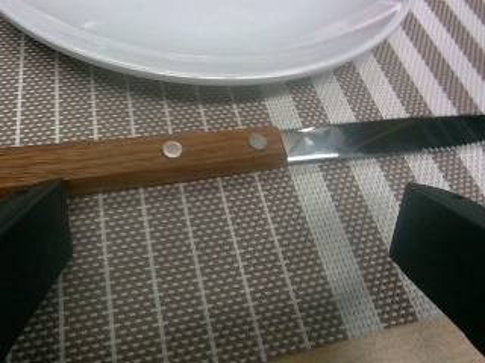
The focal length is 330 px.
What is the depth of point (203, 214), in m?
0.104
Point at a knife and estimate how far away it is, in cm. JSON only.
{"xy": [105, 165], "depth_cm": 9.5}
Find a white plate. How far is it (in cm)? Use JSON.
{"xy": [200, 41], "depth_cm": 13.2}
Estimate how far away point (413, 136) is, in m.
0.122
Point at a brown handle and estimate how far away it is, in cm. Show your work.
Location: (128, 162)
Endpoints: (115, 140), (119, 188)
Size in pixels = √((119 − 115)² + (188 − 140)²) = 48 px
Physical size ≈ 1.4 cm
Distance = focal length × physical size ÷ size in pixels = 330 × 1.4 ÷ 48 = 9.6 cm
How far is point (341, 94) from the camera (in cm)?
13.1
